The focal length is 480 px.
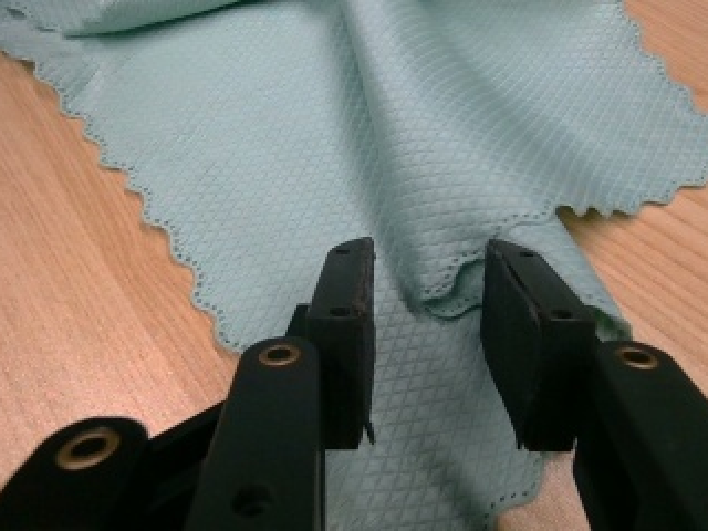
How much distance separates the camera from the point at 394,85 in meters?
0.132

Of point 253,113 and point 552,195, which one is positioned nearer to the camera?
point 552,195

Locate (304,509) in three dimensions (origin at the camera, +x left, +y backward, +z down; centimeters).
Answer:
(0.5, -4.5, 2.3)

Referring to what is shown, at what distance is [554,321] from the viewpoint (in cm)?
6.4

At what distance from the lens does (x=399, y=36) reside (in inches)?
5.34

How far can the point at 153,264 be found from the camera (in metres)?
0.124

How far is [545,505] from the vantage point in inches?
3.55

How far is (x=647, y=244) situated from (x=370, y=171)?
0.075 m

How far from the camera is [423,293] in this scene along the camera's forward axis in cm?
9.7

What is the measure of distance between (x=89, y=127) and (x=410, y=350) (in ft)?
0.398

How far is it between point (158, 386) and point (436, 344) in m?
0.061

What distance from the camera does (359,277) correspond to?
0.082m

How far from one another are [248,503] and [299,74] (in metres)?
0.139

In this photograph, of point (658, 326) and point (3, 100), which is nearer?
point (658, 326)

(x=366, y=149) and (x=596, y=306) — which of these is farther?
(x=366, y=149)

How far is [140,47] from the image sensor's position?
16.9 centimetres

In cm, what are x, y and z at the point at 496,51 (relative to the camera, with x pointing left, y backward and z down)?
(-4.8, -15.8, -7.2)

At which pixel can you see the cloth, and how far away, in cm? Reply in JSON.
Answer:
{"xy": [388, 133], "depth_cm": 12.1}
